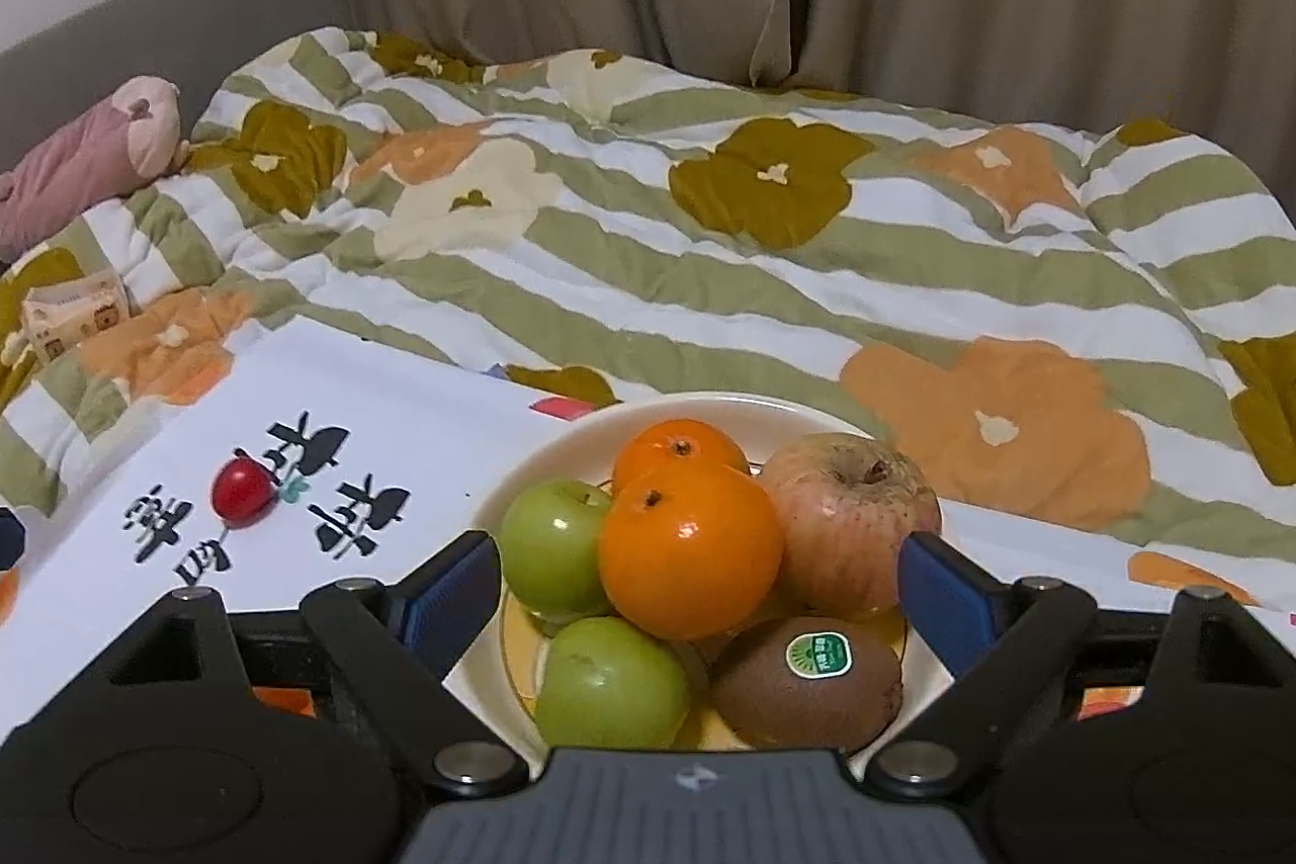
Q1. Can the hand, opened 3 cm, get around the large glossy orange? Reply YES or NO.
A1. NO.

